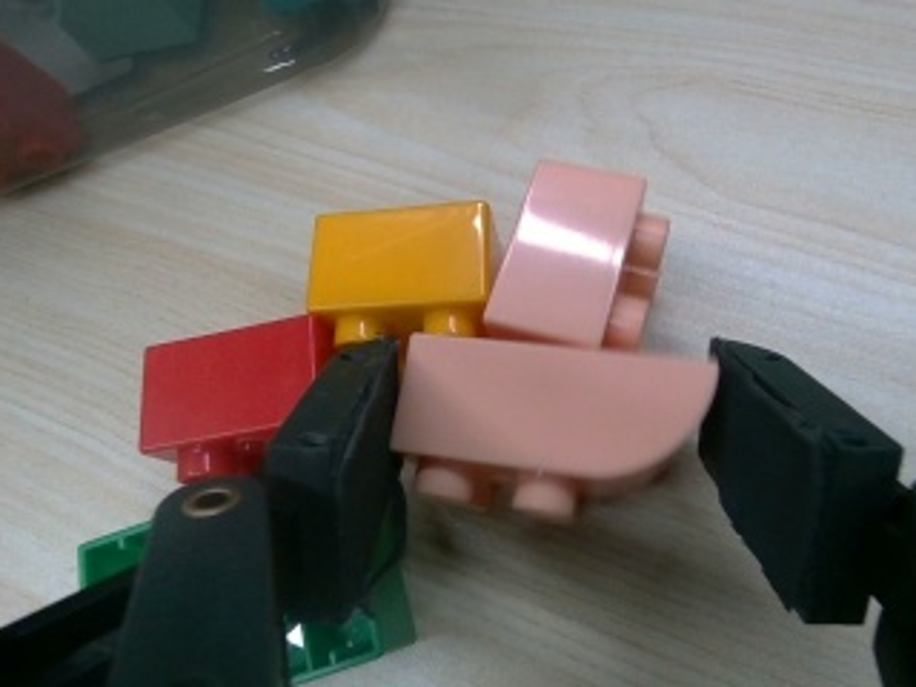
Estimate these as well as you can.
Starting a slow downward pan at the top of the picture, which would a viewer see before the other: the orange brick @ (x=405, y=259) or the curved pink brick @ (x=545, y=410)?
the orange brick

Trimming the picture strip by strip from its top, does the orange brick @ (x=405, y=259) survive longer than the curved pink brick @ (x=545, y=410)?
no

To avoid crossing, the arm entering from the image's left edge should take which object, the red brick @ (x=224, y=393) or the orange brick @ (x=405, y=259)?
the red brick

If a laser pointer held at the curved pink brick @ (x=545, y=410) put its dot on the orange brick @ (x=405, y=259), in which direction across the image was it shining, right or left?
left

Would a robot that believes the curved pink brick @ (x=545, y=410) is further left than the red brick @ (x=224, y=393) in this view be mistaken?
yes

